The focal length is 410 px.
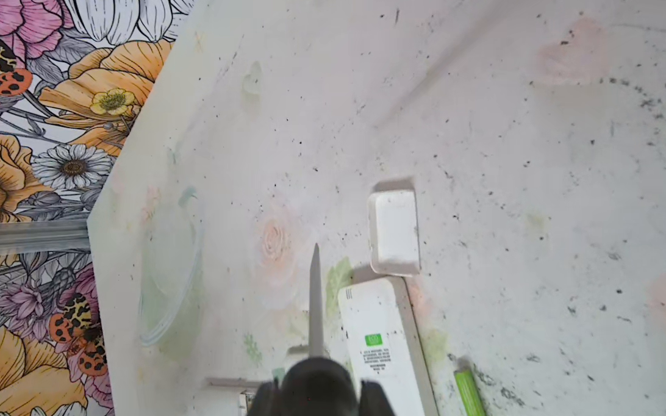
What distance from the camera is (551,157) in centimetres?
22.9

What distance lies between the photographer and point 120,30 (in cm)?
51.3

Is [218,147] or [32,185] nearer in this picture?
[218,147]

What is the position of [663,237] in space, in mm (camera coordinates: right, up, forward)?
(154, -12, 198)

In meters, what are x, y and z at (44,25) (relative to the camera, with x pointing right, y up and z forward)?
(-0.348, 0.207, 0.467)

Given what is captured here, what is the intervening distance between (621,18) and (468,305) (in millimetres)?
169

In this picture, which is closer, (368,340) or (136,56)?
(368,340)

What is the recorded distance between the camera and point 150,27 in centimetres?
52.7

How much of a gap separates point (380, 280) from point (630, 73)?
0.596ft

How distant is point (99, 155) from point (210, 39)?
358 millimetres

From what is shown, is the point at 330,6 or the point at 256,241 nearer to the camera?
the point at 330,6

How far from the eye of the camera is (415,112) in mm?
287

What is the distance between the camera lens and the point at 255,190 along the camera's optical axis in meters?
0.421

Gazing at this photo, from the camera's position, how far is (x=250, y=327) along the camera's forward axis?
1.416 feet

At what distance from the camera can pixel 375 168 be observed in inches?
12.34

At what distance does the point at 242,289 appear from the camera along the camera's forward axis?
0.442 m

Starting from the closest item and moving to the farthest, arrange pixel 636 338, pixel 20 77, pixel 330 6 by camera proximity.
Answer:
pixel 636 338 → pixel 330 6 → pixel 20 77

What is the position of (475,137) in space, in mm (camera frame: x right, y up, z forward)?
(89, 42, 258)

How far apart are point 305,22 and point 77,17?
0.314 metres

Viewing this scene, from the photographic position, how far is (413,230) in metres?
0.290

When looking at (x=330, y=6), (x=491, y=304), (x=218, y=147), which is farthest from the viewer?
(x=218, y=147)

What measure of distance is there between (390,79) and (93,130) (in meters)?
0.554

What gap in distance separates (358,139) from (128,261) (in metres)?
0.513
